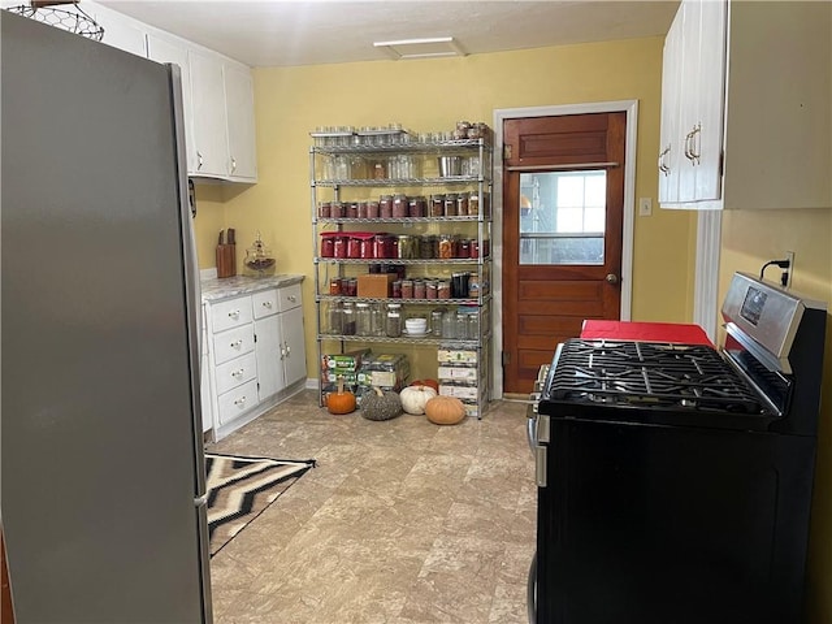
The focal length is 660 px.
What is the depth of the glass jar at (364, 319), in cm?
455.1
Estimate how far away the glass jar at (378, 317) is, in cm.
452.7
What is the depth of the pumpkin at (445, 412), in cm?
411.3
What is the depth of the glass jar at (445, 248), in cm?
427.0
